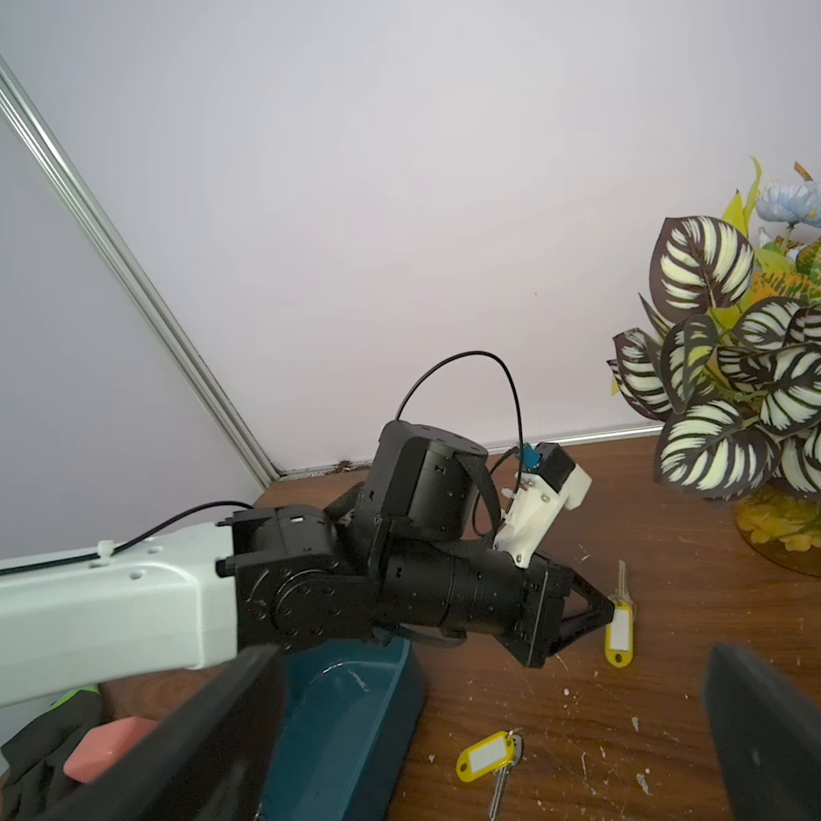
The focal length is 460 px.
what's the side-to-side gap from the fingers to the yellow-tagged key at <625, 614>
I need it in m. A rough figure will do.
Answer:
Roughly 0.13 m right for the yellow-tagged key at <625, 614>.
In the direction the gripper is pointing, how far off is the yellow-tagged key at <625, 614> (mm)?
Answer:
About 232 mm, forward only.
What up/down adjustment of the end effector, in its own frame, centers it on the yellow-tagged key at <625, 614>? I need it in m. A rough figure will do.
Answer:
For the arm to point straight at the yellow-tagged key at <625, 614>, its up/down shift in the end effector's frame is 0.24 m down.
